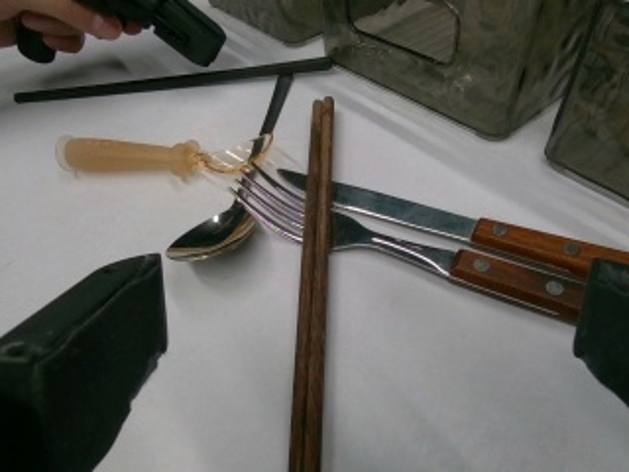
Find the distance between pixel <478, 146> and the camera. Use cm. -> Roughly 22.2 cm from the viewpoint.
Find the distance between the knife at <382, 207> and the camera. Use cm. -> Roughly 19.8 cm from the viewpoint.
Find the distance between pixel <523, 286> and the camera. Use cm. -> Roughly 15.5 cm from the viewpoint.
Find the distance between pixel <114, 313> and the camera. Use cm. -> Roughly 6.8 cm from the viewpoint.
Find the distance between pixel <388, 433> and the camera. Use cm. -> Roughly 13.6 cm from the viewpoint.
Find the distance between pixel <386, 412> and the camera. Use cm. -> Roughly 14.1 cm from the viewpoint.
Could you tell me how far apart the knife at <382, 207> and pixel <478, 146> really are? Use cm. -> About 6.9 cm, straight-line.
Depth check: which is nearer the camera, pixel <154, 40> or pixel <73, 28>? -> Pixel <73, 28>.
